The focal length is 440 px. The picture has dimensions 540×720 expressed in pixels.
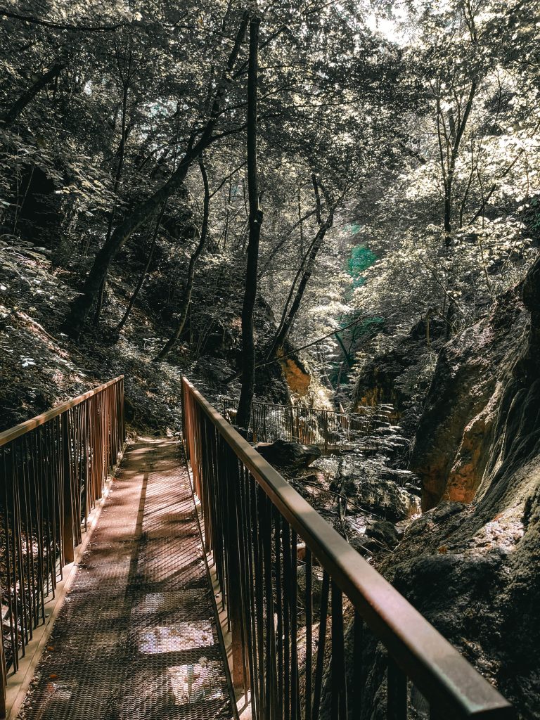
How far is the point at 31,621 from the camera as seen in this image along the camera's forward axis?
2.69 meters

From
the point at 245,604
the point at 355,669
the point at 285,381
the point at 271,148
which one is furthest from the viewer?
the point at 285,381

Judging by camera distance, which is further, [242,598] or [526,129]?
[526,129]

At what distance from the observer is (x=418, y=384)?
15203mm

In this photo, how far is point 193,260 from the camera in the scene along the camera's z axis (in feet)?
48.9

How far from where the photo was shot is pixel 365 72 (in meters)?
9.42

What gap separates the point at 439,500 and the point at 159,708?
5.33 metres

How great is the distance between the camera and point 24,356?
6.14 m

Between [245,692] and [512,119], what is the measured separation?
12.7m

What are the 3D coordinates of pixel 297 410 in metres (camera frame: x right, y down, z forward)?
(0.93, 1.71, 14.86)

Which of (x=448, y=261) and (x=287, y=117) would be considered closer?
(x=287, y=117)

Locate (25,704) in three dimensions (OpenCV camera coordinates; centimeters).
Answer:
(-124, 175, 225)

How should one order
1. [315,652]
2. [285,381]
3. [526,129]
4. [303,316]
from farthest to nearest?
[303,316] → [285,381] → [526,129] → [315,652]

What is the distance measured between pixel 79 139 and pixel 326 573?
11213 millimetres

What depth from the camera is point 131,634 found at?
280 centimetres

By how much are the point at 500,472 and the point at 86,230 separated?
12824 millimetres

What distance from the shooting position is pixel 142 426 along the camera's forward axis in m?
11.3

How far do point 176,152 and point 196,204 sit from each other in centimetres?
592

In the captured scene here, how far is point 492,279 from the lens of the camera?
11.9 m

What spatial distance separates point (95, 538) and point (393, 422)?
1458cm

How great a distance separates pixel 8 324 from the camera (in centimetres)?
711

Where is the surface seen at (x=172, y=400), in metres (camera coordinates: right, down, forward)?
(-2.94, 1.22, 13.34)
